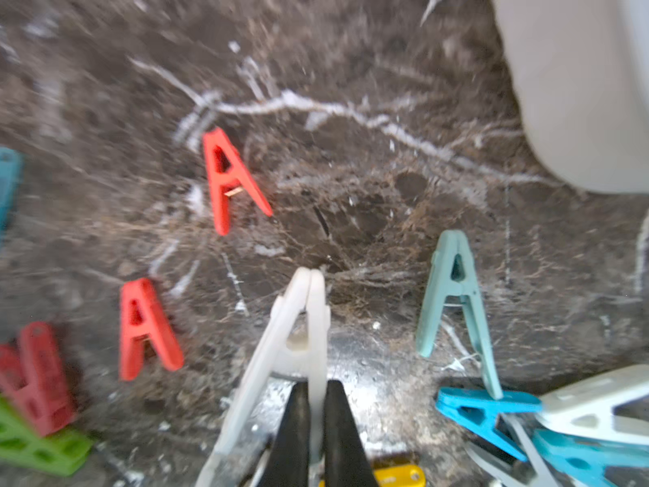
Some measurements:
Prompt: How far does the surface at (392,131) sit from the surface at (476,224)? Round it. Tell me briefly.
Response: Looks like 6 cm.

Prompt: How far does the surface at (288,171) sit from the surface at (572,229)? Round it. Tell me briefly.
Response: Looks like 15 cm.

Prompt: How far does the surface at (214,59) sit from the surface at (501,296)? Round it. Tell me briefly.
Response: Looks like 19 cm.

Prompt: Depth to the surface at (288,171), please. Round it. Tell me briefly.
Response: The camera is 14 cm from the surface at (288,171).

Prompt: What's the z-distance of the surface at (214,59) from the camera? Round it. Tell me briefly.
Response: 14 cm or so.

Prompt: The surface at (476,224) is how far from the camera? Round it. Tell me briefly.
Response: Close to 14 cm.

